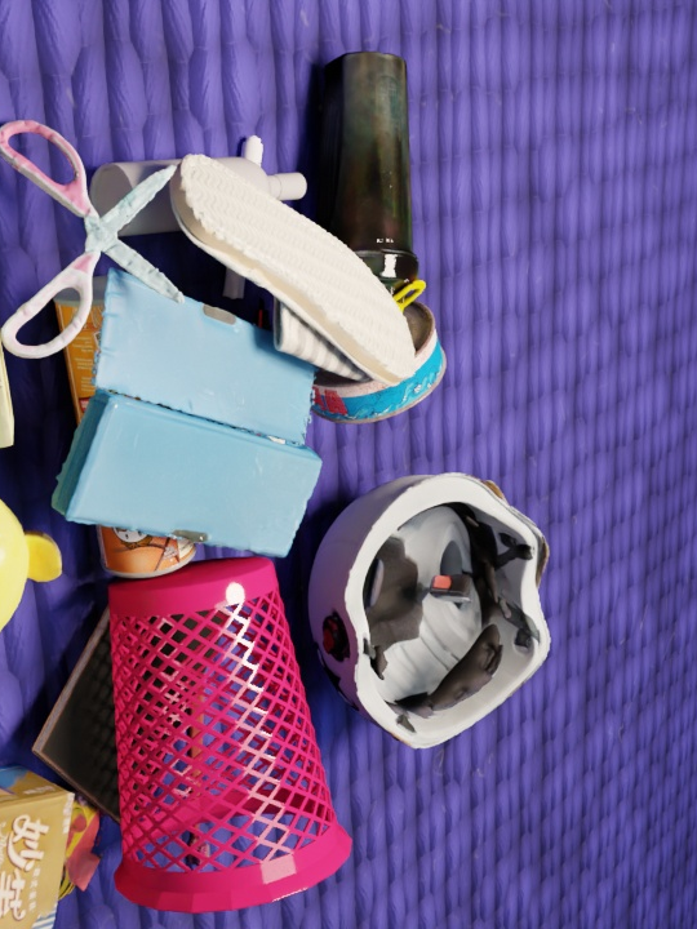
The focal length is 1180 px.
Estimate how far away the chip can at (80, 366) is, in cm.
88.1
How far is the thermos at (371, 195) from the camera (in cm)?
102.4
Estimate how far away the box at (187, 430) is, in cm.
85.9
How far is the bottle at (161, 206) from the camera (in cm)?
91.1
